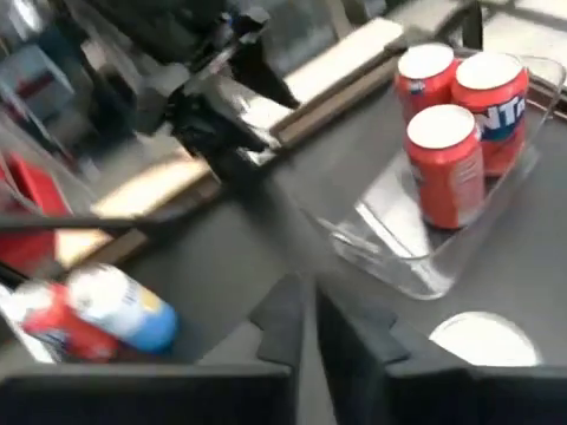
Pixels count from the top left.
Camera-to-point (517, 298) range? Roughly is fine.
36 cm
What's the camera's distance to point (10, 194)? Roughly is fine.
131 cm
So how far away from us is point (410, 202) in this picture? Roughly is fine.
47 cm
